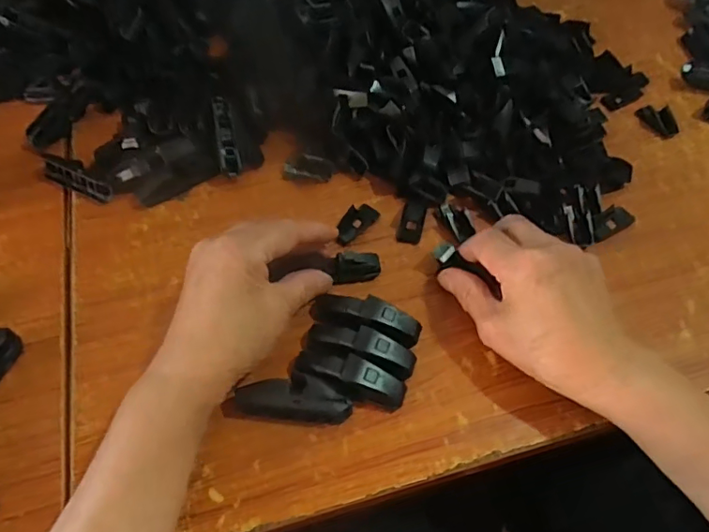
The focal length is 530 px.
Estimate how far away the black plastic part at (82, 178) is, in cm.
43.5
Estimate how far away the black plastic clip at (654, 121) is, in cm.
48.9
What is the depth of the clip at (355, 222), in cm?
41.7
